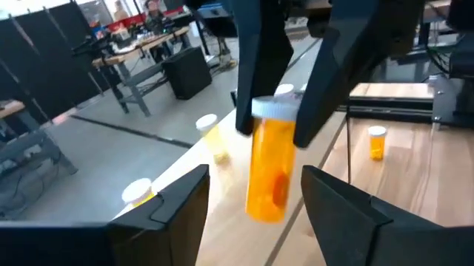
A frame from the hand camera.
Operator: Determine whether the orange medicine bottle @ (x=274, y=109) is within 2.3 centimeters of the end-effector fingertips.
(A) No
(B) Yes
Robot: A
